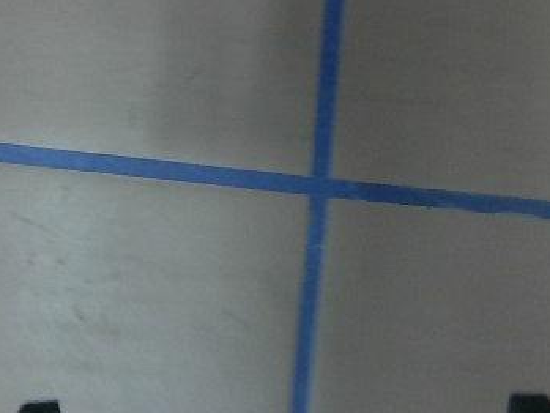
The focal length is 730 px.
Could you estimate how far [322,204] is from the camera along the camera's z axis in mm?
392

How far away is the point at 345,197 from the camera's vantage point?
39.3 centimetres

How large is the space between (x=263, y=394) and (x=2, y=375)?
0.463 feet

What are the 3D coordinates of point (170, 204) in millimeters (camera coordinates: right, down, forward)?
(-55, -1, 382)

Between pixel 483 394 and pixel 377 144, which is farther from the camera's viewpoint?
pixel 483 394

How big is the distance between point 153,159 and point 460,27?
0.174 meters

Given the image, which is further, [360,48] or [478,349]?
[478,349]

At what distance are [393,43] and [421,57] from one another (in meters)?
0.017

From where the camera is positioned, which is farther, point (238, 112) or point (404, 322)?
point (404, 322)

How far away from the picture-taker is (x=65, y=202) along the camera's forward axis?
37.5cm

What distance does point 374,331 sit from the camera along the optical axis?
0.410 meters

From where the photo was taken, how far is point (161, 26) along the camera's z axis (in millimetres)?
364

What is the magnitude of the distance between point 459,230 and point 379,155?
6.1 centimetres

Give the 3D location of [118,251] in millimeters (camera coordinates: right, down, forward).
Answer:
(-82, 24, 384)

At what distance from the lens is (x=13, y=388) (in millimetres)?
391

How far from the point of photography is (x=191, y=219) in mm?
385

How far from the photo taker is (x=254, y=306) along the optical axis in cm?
39.9

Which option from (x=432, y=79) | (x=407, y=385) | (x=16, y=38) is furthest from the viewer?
(x=407, y=385)

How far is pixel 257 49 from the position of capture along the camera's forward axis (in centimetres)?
37.2

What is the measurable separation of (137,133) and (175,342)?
4.53 inches

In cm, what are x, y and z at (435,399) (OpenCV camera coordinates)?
(8.8, 10.6, 42.1)

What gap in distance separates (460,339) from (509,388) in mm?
41

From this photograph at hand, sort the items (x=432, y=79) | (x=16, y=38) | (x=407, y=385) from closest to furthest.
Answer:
(x=16, y=38) < (x=432, y=79) < (x=407, y=385)
